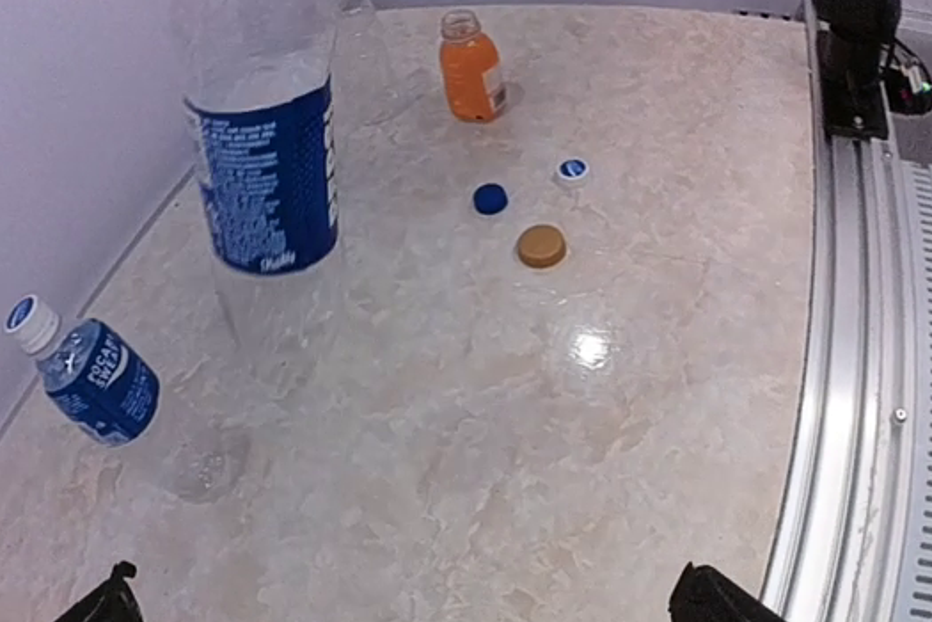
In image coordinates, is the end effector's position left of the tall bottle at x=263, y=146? No.
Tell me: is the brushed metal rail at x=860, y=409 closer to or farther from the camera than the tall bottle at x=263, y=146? Farther.
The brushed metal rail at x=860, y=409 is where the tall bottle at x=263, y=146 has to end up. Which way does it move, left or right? Right.
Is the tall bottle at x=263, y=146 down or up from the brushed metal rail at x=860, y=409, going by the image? Up.
